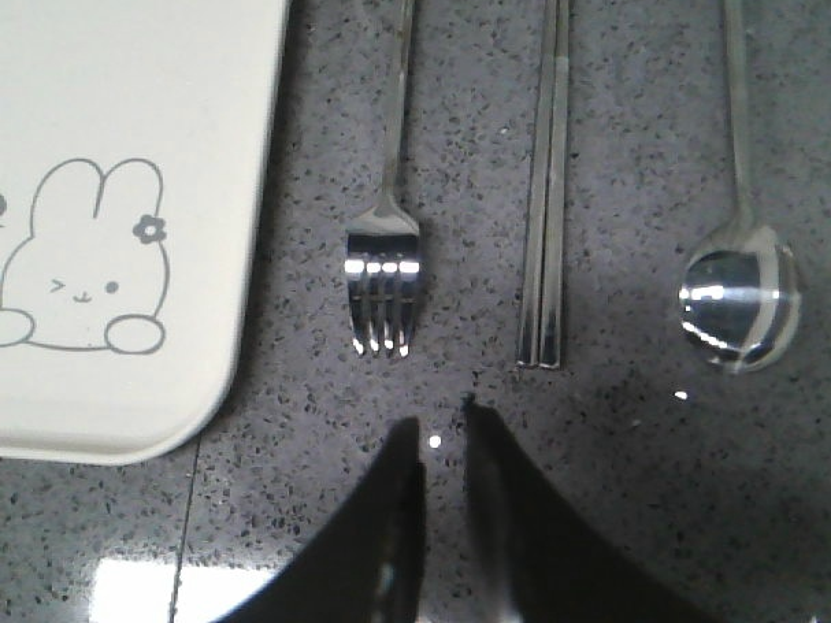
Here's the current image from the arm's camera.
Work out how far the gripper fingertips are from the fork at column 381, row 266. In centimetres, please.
~10.9 centimetres

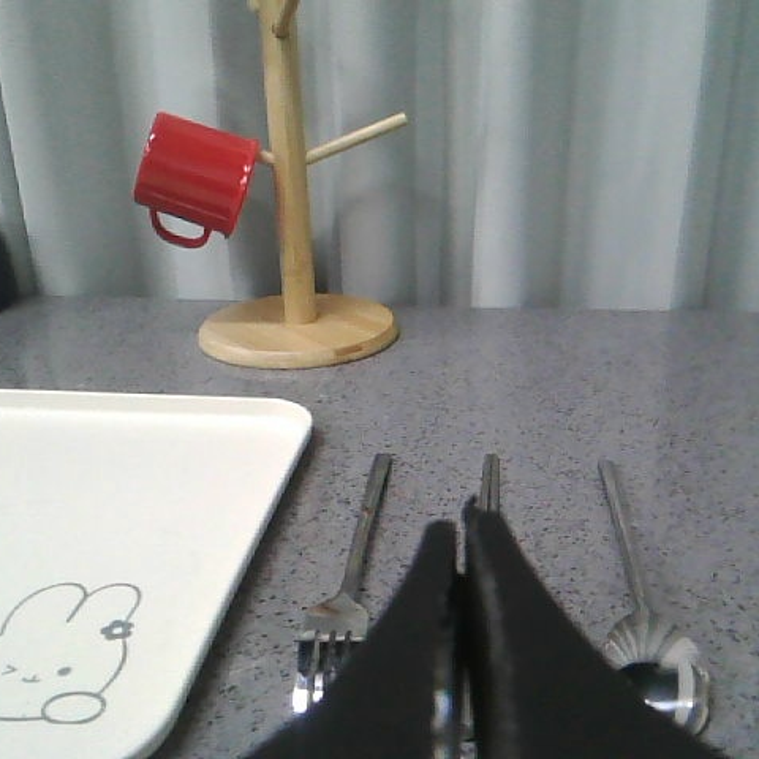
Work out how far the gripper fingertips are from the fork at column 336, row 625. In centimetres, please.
~18.4 centimetres

